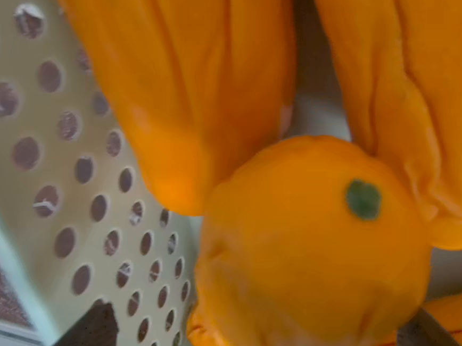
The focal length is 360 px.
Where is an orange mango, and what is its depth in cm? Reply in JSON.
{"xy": [308, 261], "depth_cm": 7.0}
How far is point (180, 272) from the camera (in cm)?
17.7
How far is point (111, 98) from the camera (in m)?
0.104
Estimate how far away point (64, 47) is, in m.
0.108
